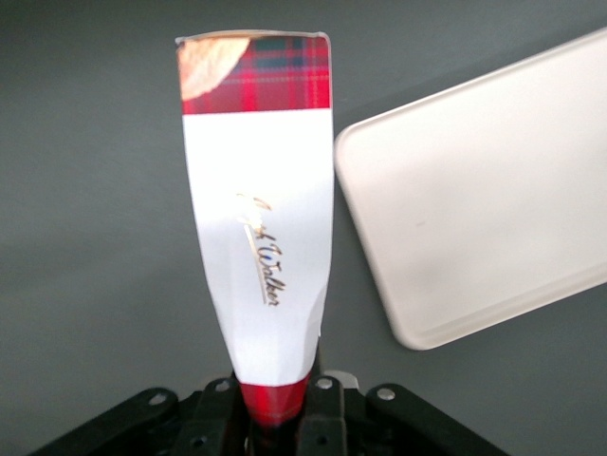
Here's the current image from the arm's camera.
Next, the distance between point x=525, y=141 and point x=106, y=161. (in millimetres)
442 millimeters
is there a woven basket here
no
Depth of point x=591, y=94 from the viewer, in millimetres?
378 millimeters
